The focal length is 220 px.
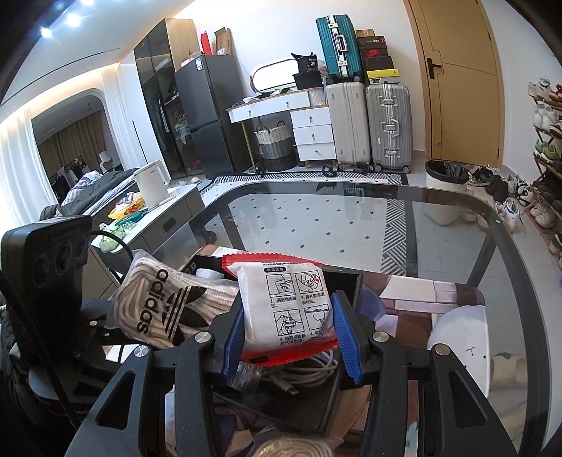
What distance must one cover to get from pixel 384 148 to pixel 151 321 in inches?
70.82

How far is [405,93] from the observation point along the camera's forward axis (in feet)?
3.69

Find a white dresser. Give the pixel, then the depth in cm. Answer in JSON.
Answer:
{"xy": [309, 123], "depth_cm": 162.7}

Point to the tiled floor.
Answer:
[316,225]

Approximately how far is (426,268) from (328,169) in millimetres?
1713

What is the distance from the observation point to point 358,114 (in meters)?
1.41

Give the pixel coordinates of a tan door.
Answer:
(456, 81)

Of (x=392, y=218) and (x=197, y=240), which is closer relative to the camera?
(x=392, y=218)

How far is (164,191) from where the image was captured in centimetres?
99.5

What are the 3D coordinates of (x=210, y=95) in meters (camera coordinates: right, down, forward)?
(-0.813, -1.479, 1.662)

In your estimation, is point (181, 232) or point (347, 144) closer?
point (181, 232)

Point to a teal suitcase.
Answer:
(337, 46)

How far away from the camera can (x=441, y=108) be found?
53.91 inches

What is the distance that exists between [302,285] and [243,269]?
0.03m

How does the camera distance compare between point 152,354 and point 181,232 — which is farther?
point 181,232

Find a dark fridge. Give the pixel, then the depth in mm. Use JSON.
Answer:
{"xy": [207, 116], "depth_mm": 1854}

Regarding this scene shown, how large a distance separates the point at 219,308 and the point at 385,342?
10.7cm

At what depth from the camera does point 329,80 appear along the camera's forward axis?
1.35m

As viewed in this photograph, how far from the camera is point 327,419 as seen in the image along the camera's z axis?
83 millimetres

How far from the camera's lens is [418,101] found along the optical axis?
1.45 m

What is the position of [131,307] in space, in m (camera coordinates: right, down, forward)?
(-0.103, 0.041, 0.106)

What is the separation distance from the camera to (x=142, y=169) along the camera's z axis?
0.85 meters
